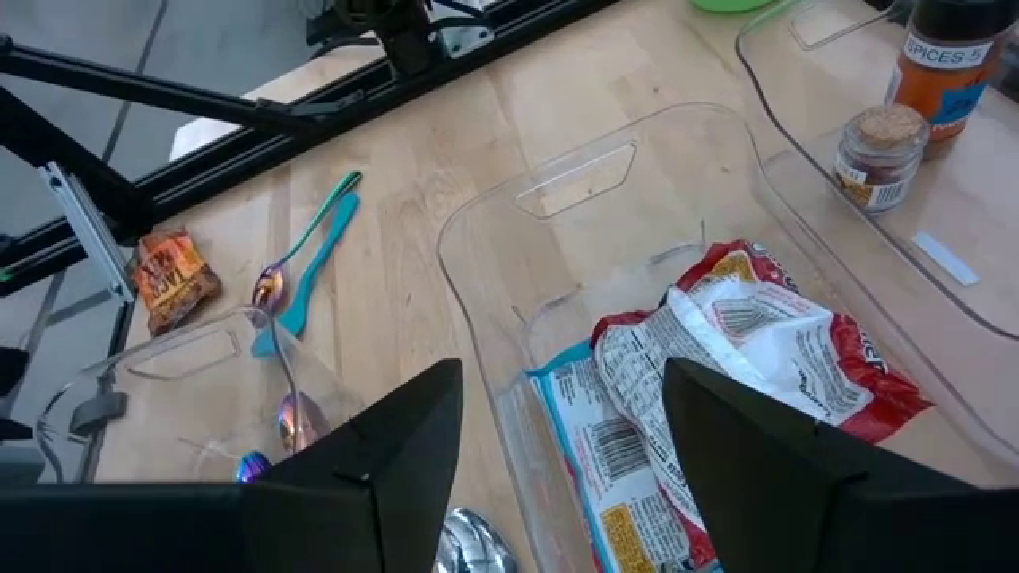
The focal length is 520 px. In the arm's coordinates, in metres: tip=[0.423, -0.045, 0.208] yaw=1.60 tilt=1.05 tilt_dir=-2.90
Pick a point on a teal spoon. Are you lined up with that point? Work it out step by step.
Teal spoon: at (333, 231)
Going straight down, the gripper lands at: (659, 533)
Gap right in the picture ≈ -0.247 m
Gap up in the picture ≈ 0.276 m
Picture right, in the arm's axes = (cos(yaw), sin(yaw)) = (cos(1.60), sin(1.60)) = (-0.029, 1.000)
Picture up, in the arm's axes = (-sin(yaw), cos(yaw)) = (-1.000, -0.029)
Move = gap right × picture right + gap up × picture up = -0.247 × (-0.029, 1.000) + 0.276 × (-1.000, -0.029) = (-0.269, -0.255) m
New position = tip + move = (0.423, -0.045) + (-0.269, -0.255) = (0.154, -0.300) m
Length of the move = √((-0.269)² + (-0.255)²) = 0.371 m
Lined up (within 0.02 m)? 0.371 ≥ 0.02, so no
